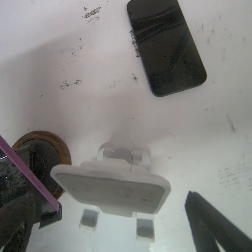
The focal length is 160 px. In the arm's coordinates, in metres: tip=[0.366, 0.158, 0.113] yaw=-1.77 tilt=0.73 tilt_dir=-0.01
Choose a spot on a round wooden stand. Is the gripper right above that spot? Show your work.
Round wooden stand: at (40, 153)
Going straight down, the gripper lands at: (124, 176)
Error right in the image ~ -0.107 m
Error up in the image ~ 0.027 m
Image right, in the arm's axes = (cos(yaw), sin(yaw)) = (cos(-1.77), sin(-1.77)) = (-0.198, -0.980)
Image up, in the arm's axes = (-sin(yaw), cos(yaw)) = (0.980, -0.198)
Move = error right * image right + error up * image up = -0.107 * (-0.198, -0.980) + 0.027 * (0.980, -0.198) = (0.048, 0.100) m
Target = tip + move = (0.366, 0.158) + (0.048, 0.100) = (0.414, 0.258) m
Distance to move = sqrt(0.048**2 + 0.100**2) = 0.111 m
Lined up (within 0.02 m)? 0.111 >= 0.02, so no
